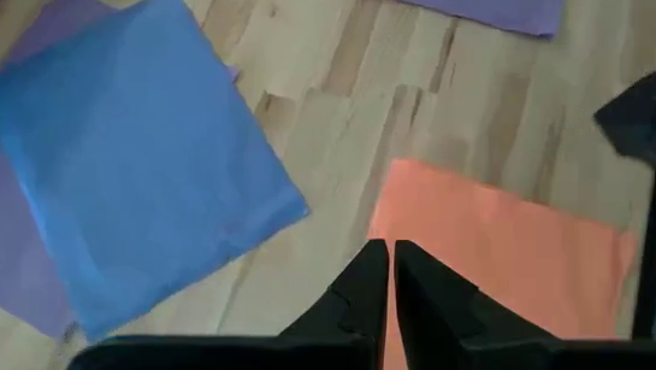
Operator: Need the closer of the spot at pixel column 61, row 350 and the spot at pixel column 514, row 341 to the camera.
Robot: Should be the spot at pixel column 514, row 341.
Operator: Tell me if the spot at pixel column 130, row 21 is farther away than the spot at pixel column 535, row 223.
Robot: yes
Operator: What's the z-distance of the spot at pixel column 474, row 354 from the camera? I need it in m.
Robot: It's 0.05 m away.
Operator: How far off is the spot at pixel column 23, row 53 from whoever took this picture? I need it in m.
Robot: I'd estimate 0.44 m.
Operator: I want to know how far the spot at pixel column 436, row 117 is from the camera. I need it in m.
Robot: Its depth is about 0.40 m.
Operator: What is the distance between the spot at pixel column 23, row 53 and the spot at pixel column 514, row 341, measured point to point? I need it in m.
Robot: I'd say 0.54 m.
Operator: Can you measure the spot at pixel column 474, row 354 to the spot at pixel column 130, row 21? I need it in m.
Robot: 0.50 m or so.
